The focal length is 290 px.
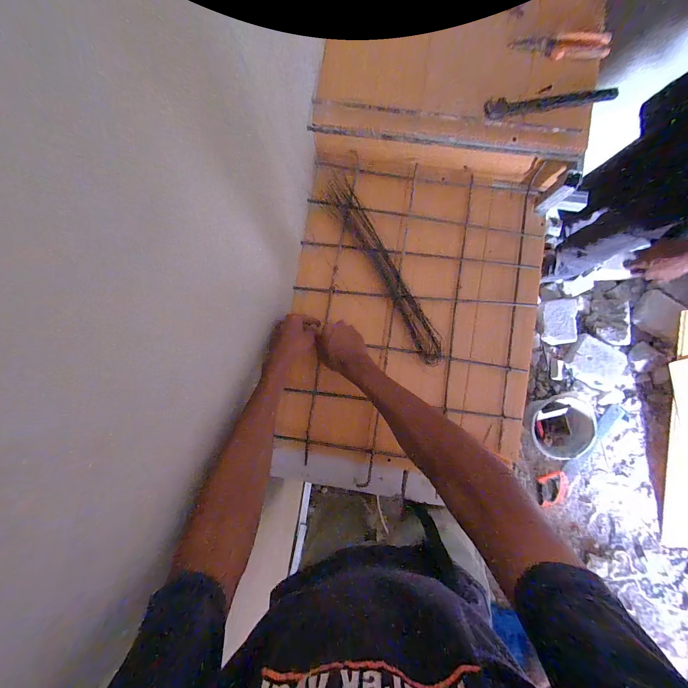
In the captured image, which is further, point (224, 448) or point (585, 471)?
point (585, 471)

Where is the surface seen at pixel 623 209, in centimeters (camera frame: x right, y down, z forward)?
(72.4, -34.8, 76.0)

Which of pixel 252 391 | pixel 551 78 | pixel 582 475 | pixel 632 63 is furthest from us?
pixel 582 475

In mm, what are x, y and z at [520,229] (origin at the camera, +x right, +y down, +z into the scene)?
(395, -257, 656)

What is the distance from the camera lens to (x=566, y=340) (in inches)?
53.08

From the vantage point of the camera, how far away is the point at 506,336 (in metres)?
0.64

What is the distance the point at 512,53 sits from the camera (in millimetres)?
598

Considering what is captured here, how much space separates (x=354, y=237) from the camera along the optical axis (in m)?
0.65

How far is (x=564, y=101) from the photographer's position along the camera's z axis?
541mm

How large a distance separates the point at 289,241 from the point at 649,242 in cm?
81.2

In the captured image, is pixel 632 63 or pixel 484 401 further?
pixel 632 63

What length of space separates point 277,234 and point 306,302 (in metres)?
0.15

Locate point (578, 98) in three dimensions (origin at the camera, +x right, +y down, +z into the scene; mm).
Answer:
(423, -443, 528)

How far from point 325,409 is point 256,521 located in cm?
29.6

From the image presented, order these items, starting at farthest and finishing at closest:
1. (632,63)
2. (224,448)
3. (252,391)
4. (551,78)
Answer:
1. (632,63)
2. (551,78)
3. (252,391)
4. (224,448)

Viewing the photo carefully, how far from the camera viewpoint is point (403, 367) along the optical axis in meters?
0.63

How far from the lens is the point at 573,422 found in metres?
1.23

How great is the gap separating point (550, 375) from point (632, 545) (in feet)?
2.94

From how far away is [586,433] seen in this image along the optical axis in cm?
124.0

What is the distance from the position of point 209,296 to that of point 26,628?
0.33 metres

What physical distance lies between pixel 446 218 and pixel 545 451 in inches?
46.30

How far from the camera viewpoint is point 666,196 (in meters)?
0.65

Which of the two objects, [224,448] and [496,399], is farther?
[496,399]
